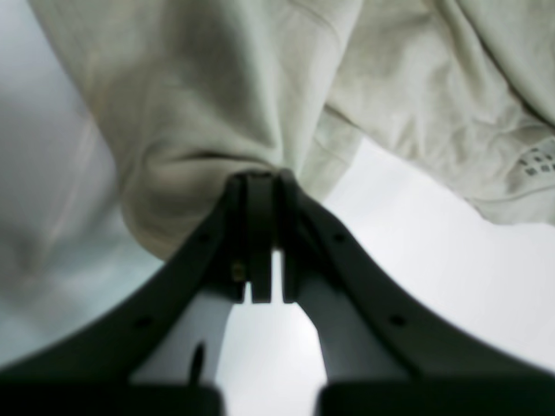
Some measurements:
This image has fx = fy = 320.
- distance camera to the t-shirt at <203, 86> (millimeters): 130
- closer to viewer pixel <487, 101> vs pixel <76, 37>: pixel <76, 37>
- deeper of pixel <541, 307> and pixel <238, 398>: pixel <541, 307>
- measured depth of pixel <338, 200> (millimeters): 174
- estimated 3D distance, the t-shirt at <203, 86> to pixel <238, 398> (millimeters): 154
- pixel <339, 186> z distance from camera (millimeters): 172
